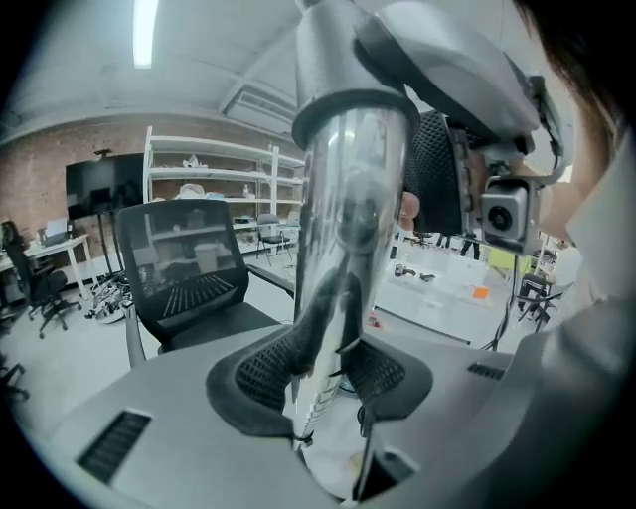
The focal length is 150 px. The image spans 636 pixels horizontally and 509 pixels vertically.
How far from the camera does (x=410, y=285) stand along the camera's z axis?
49.48 inches

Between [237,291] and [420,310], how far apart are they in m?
1.567

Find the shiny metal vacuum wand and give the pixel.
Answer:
(343,299)

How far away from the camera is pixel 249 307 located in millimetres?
735

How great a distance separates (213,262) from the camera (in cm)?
60.8

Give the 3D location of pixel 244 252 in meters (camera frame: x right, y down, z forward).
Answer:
(-1.329, 0.001, 2.655)

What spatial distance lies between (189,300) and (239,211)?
279.5 centimetres

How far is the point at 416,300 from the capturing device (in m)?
1.263

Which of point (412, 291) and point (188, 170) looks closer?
point (412, 291)

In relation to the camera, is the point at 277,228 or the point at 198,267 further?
the point at 277,228

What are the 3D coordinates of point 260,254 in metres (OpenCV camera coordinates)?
(-1.093, 0.060, 2.867)

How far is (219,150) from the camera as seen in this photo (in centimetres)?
203.1

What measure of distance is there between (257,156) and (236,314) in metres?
3.002

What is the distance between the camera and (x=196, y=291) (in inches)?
21.24

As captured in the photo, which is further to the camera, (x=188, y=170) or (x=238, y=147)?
(x=238, y=147)

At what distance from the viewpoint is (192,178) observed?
2.061m

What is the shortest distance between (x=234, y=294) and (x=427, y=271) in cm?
174.4

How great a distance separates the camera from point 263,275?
2.188ft
